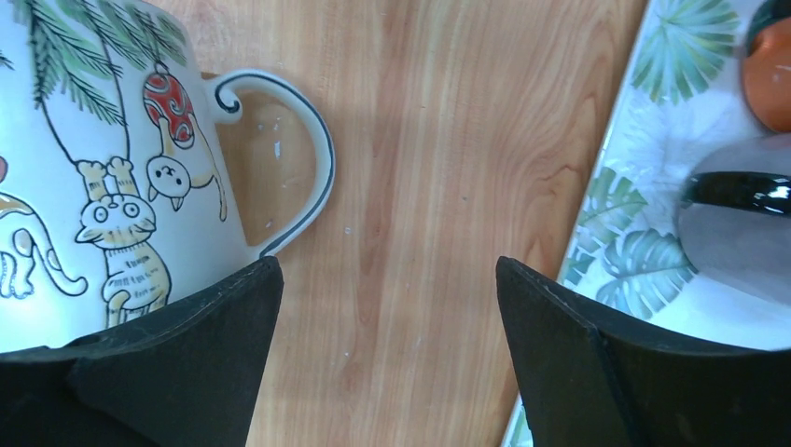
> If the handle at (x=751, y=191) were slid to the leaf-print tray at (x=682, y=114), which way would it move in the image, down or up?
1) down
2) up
2) up
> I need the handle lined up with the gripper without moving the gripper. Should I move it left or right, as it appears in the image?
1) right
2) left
2) left
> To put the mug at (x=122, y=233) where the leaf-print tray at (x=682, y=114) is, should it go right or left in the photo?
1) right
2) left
1) right
